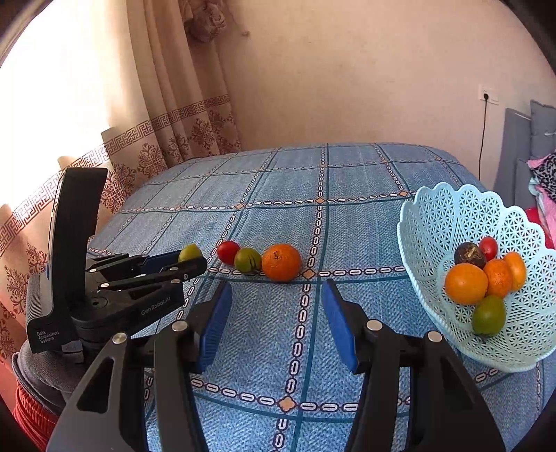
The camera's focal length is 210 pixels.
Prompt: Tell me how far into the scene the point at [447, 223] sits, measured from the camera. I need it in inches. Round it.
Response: 7 inches

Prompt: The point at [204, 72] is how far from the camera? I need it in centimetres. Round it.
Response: 85 centimetres

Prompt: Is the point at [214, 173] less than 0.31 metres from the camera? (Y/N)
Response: N

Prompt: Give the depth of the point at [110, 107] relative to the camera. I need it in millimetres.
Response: 446 millimetres

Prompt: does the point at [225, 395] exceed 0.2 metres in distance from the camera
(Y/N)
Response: N

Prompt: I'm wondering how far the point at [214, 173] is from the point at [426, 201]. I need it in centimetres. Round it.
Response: 41 centimetres

